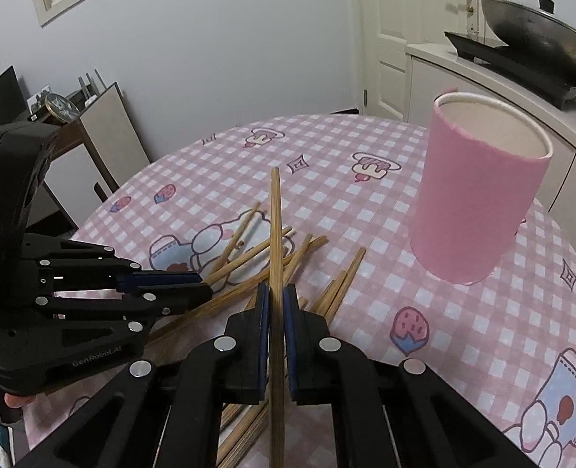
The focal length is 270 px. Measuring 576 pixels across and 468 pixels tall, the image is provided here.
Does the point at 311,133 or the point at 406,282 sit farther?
the point at 311,133

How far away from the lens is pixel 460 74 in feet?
1.09

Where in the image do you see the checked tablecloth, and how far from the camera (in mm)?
(473,334), 139 mm

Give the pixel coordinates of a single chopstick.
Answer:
(275, 219)

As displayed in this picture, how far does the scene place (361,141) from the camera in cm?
29.8

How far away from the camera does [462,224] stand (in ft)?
0.44

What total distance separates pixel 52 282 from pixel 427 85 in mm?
593

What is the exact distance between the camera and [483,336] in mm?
136

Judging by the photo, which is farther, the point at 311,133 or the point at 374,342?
the point at 311,133

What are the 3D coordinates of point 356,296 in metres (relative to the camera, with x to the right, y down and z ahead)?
(0.045, 0.042, 0.174)

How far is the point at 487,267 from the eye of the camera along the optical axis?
15.1 cm

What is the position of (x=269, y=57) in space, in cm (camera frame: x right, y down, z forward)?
(-9.2, -95.8, 126.3)

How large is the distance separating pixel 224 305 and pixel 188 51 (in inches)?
56.47

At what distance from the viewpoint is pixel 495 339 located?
5.19 inches

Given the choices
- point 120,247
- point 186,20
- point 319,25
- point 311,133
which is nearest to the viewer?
point 120,247

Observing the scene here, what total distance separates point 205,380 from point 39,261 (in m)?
0.13

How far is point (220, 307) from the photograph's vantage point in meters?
0.18

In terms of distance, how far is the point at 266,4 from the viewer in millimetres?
1041

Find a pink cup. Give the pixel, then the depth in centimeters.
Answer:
(478, 206), 11.9 centimeters

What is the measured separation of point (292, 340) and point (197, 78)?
151.5 cm
